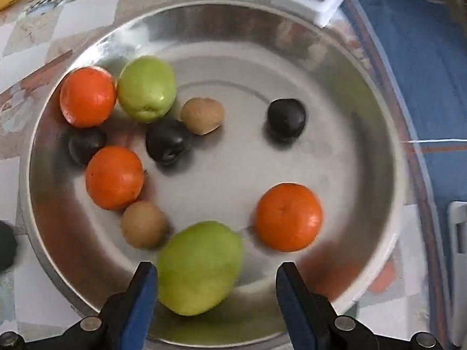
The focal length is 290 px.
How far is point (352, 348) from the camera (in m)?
0.06
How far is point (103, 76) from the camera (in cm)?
15.5
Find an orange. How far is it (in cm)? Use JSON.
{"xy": [289, 217], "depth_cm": 13.5}
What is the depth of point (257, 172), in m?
0.18
